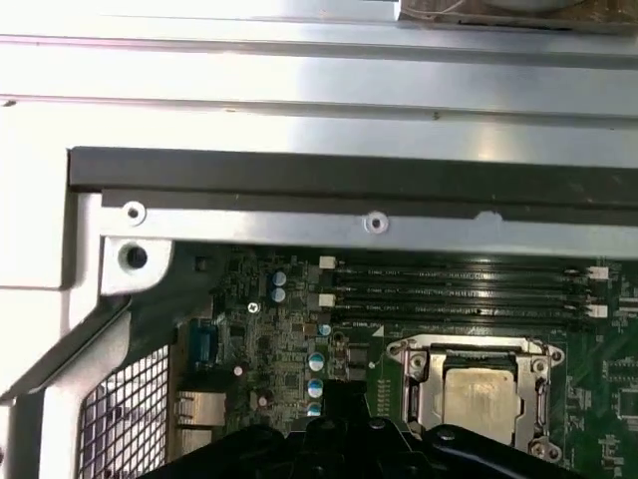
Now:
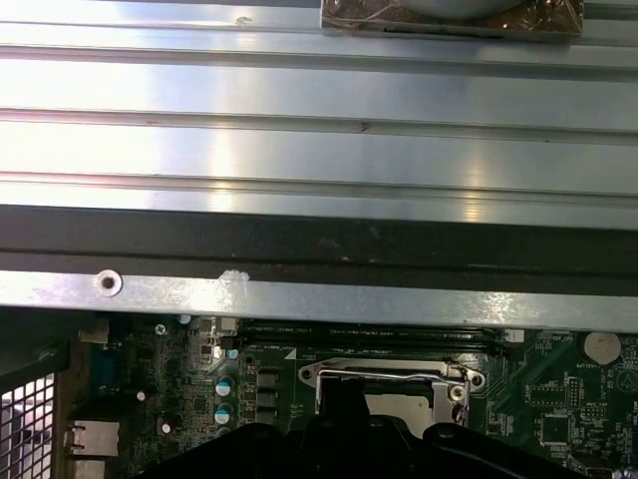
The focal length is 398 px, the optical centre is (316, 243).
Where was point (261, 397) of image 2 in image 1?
[352, 371]
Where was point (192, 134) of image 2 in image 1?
[273, 121]
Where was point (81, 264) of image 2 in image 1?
[351, 207]
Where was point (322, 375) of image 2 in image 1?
[409, 351]
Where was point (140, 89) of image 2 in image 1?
[222, 78]
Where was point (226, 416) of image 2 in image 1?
[319, 390]
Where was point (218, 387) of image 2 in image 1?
[312, 362]
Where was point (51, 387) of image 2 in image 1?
[166, 358]
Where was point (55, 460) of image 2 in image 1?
[168, 428]
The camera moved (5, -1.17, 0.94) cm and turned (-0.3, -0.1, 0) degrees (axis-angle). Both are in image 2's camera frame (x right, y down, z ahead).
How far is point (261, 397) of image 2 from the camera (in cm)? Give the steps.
In image 1: (352, 371)
Lens distortion: small
Corrected for the turn = (352, 371) rotated by (0.3, 0.1, 0) degrees = (353, 369)
Disparity in x = 353 - 261 = 92 px
Pixels from centre = 353 - 316 = 37 px
Depth = (focal length * move right - pixels from centre * move ahead) / disparity = (398 * 5 - 37 * 0.94) / 92 = (1990 - 34.78) / 92 = 1955.22 / 92 = 21.3 cm
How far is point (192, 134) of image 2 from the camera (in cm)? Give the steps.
In image 1: (273, 121)
Lens distortion: small
Corrected for the turn = (273, 121) rotated by (0.3, 0.1, 0) degrees = (274, 119)
Disparity in x = 274 - 192 = 82 px
Pixels from centre = 274 - 316 = -42 px
Depth = (focal length * move right - pixels from centre * move ahead) / disparity = (398 * 5 - (-42) * 0.94) / 82 = (1990 - (-39.48)) / 82 = 2029.48 / 82 = 24.7 cm
